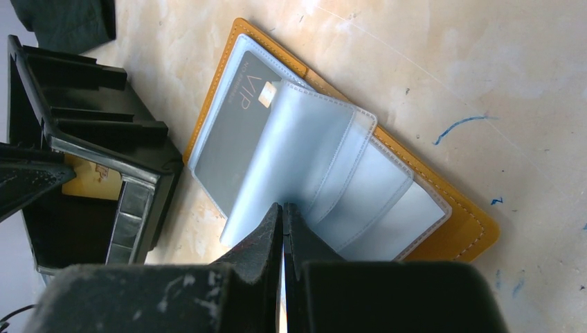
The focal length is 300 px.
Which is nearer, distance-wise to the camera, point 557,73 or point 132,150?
point 557,73

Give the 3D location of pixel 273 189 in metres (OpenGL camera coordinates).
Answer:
(-0.010, -0.010, -0.142)

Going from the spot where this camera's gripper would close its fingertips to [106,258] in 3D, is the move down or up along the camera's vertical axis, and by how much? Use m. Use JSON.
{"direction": "down", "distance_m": 0.046}

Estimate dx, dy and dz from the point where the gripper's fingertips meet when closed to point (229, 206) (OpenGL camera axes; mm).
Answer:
(-33, -1, -23)

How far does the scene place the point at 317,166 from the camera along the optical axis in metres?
0.136

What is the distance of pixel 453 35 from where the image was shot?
103 mm

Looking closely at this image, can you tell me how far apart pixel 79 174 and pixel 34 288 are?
61.7 cm

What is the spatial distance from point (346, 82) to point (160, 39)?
0.177m

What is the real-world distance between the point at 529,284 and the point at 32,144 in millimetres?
375

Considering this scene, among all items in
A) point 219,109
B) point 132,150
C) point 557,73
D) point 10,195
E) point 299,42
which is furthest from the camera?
point 10,195

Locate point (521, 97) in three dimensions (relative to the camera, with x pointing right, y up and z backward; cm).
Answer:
(7.1, 2.2, -9.2)

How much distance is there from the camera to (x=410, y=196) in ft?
0.371

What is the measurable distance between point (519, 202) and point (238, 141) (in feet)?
0.416

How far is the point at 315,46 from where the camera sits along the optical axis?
141 millimetres

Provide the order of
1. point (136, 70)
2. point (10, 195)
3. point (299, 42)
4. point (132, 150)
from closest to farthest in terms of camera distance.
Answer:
point (299, 42)
point (132, 150)
point (10, 195)
point (136, 70)

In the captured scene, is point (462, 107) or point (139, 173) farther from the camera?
point (139, 173)

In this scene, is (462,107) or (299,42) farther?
(299,42)

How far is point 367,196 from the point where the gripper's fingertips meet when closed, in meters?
0.043

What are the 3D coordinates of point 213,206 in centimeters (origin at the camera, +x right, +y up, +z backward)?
(-5.4, -2.6, -20.2)

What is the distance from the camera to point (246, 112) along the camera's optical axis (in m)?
0.159

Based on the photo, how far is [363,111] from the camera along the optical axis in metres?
0.123

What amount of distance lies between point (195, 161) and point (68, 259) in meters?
0.133

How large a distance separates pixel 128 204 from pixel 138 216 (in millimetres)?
11

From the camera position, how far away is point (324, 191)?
0.448 ft

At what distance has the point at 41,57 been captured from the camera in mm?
220

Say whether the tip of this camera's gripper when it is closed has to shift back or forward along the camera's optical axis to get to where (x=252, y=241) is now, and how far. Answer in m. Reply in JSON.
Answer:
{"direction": "back", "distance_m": 0.054}

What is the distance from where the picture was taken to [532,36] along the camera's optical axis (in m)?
0.090
